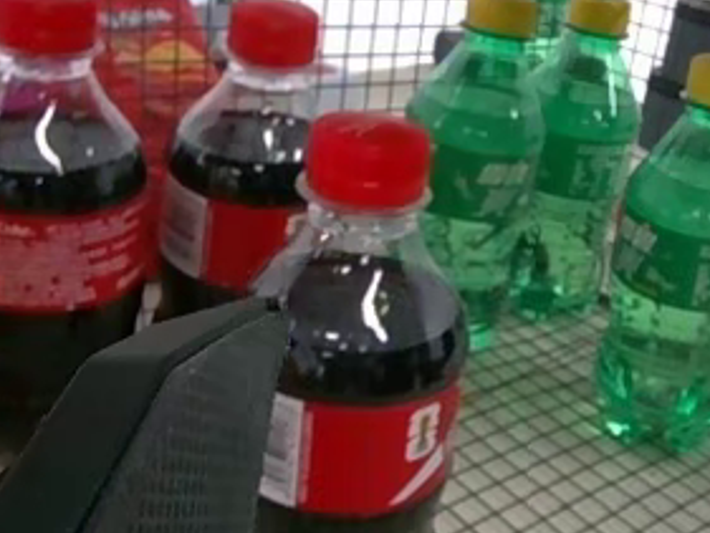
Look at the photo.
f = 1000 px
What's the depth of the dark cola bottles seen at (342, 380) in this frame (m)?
0.252 m
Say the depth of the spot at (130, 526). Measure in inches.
2.8 in
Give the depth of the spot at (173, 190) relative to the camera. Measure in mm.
350 mm
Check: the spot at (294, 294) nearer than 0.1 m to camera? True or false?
false
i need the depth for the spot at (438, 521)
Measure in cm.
35.0 cm
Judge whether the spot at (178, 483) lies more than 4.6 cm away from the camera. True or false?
true
